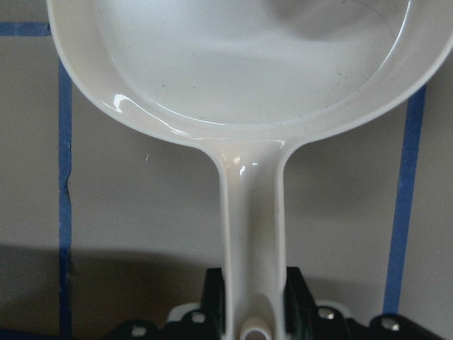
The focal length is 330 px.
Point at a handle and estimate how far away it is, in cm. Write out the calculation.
Position in the image: (250, 166)
Opposite edges: (224, 240), (284, 240)
Apparent span = 284 - 224 = 60 px
Actual span ≈ 2.9 cm
Distance from the camera = focal length · actual span / apparent span = 330 · 2.9 / 60 = 15.9 cm
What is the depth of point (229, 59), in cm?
21.4
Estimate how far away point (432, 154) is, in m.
0.21
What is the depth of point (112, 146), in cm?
23.8
